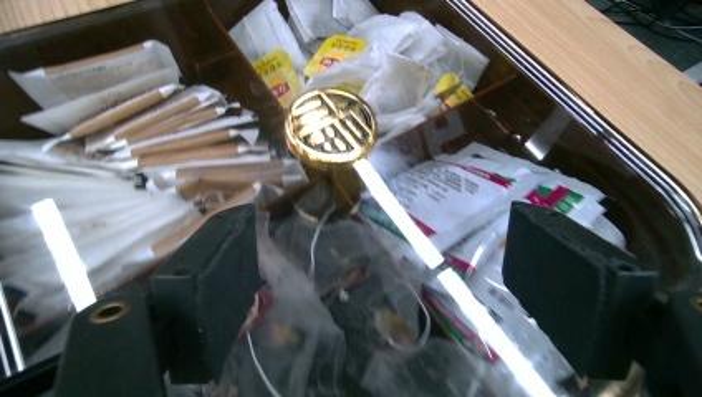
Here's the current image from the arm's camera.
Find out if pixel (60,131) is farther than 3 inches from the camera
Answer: yes
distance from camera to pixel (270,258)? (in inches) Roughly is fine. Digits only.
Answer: 5
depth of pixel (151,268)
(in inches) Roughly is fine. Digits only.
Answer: 5
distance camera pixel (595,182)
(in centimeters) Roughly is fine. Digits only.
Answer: 19
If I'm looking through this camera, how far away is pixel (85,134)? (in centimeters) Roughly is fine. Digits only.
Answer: 17
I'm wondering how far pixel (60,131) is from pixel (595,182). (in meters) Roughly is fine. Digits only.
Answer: 0.27
